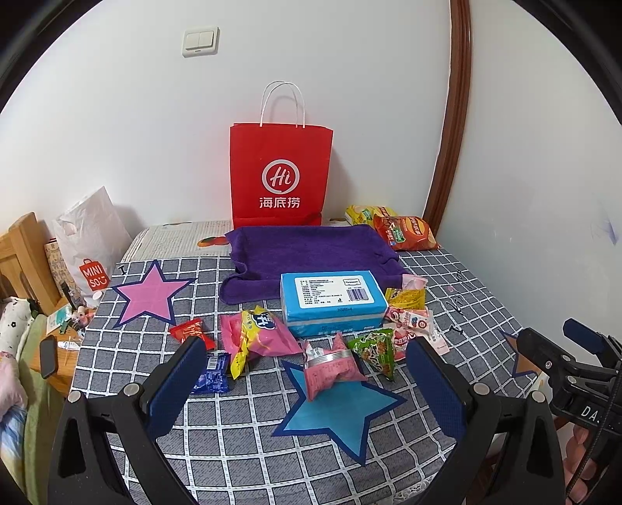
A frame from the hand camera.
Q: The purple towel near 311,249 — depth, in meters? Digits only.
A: 0.553
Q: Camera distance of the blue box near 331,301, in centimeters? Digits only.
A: 34.3
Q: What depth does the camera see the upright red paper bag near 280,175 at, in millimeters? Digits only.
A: 505
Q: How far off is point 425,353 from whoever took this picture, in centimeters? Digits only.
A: 8.8
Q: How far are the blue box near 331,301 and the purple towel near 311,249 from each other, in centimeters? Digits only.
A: 23.2
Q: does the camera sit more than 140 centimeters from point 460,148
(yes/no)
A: no
